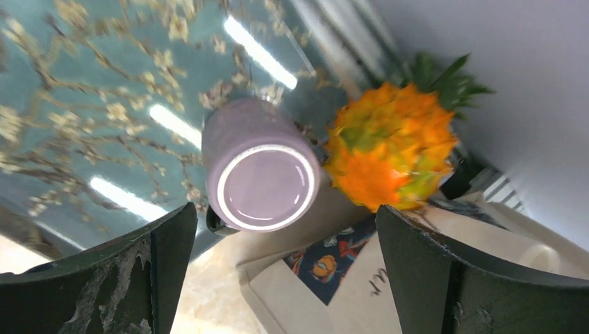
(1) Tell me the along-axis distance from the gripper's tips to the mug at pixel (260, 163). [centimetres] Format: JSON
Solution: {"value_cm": 5.5}
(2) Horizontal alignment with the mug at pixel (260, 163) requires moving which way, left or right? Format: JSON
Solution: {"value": "left"}
